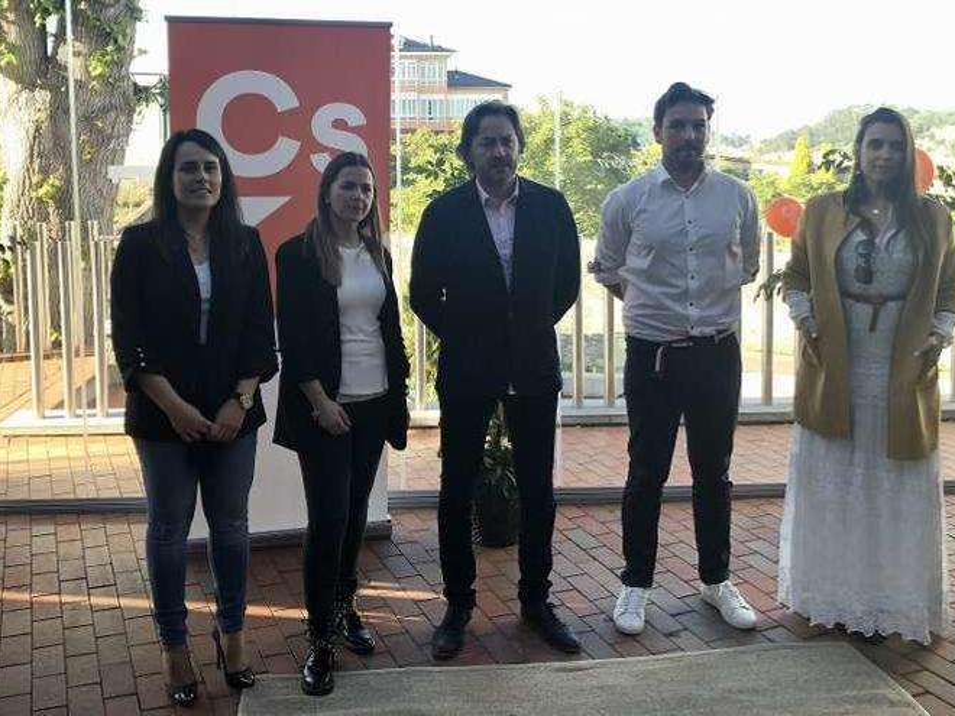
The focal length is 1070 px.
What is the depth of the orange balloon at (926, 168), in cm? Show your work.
Edges: (923, 148), (924, 194)
Real size ≈ 17.7 cm
Size in the image = √((924 - 923)² + (194 - 148)²) = 46 px
Distance from the camera = focal length · real size / size in the image = 1070 · 17.7 / 46 = 411.7 cm
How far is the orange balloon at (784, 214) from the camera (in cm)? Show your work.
Edges: (784, 196), (784, 237)
Real size ≈ 19.0 cm
Size in the image = 237 - 196 = 41 px
Distance from the camera = focal length · real size / size in the image = 1070 · 19.0 / 41 = 495.9 cm
